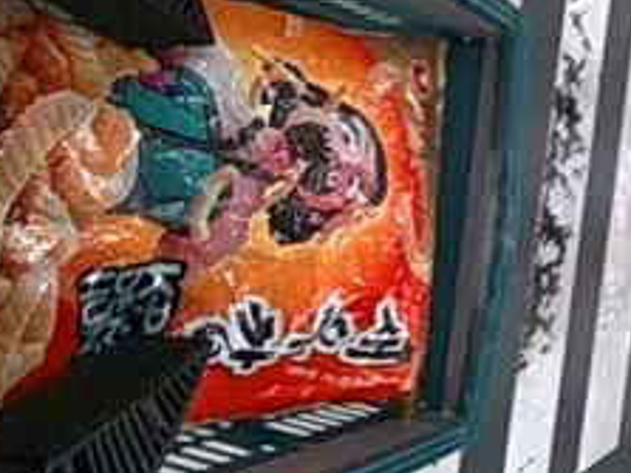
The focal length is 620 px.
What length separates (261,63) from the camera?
238mm

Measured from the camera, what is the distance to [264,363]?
0.26m

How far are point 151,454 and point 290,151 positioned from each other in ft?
0.39

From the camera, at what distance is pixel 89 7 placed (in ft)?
0.61

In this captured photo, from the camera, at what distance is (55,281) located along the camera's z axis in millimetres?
198

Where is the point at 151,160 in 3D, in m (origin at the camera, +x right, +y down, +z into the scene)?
(-0.053, -0.026, 0.213)

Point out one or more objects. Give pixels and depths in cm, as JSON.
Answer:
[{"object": "snack bag", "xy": [304, 267], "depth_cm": 26.1}]

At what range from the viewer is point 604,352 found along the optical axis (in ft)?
9.29

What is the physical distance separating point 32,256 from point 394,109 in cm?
16.5

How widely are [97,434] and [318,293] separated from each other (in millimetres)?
119

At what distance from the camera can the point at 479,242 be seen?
0.32 m

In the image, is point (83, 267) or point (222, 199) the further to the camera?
point (222, 199)

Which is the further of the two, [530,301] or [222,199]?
[530,301]

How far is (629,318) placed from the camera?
3038mm

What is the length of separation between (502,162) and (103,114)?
201 millimetres

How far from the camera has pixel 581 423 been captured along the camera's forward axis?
9.036 ft

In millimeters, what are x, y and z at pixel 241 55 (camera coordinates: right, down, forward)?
(-27, -68, 233)

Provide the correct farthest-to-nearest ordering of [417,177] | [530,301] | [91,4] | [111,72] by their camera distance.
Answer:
[530,301]
[417,177]
[111,72]
[91,4]
